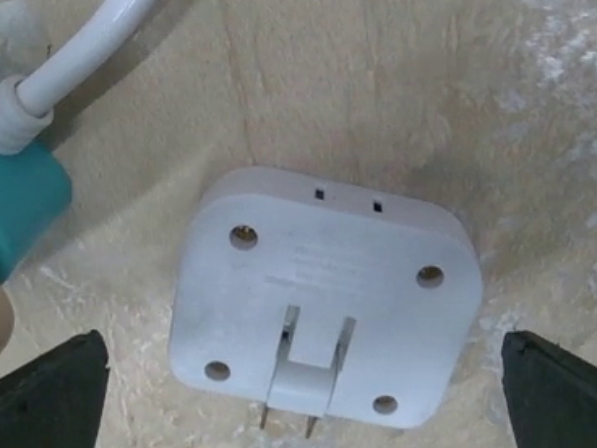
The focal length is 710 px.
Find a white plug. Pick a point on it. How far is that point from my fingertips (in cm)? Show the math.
Where the fingertips would meet: pixel (304, 364), depth ≈ 14.8 cm
White plug: pixel (318, 302), depth ≈ 15.3 cm
Forward = object depth − fingertip depth = 15.3 − 14.8 = 0.5 cm
Right of the fingertips ≈ 0.3 cm
Down from the fingertips ≈ -1.2 cm
Straight-line distance = √(forward² + right² + down²) = √(0.5² + 0.3² + (-1.2)²) = 1.3 cm
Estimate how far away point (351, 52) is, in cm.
14.5
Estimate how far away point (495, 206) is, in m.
0.160
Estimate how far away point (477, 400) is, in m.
0.186
